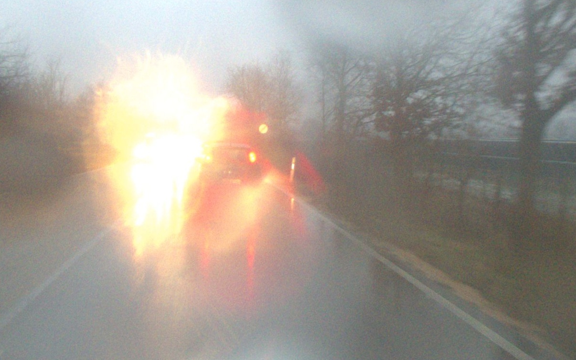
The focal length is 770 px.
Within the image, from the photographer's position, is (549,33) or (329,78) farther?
(329,78)

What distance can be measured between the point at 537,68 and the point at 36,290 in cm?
991

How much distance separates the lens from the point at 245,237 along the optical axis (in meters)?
19.2

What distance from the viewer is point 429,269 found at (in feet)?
32.7

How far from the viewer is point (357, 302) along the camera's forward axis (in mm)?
7517

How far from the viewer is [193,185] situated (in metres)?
19.0

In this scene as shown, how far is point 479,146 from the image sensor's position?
72.7ft

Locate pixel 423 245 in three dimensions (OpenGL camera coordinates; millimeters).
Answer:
(1998, -920, -11612)

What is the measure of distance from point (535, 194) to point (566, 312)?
7.48 m

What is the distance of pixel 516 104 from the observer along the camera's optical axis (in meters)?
14.9

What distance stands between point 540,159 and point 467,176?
7.92 metres

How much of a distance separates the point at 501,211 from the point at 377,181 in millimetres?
17296

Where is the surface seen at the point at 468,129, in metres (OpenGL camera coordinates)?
(5.05, 1.37, -21.96)

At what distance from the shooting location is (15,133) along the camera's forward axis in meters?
39.3

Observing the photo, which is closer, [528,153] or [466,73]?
[528,153]

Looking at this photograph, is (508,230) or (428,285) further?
(508,230)

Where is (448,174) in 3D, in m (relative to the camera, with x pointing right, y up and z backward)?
(5.60, 0.20, -27.48)

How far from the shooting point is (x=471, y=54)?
26.6m

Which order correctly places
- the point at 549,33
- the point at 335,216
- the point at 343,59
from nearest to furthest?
the point at 549,33 < the point at 335,216 < the point at 343,59

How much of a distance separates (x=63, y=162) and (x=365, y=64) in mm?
12159

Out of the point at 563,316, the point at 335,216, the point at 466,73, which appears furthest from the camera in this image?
the point at 466,73

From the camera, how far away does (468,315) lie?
724 centimetres

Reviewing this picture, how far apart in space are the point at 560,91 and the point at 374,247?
518 cm
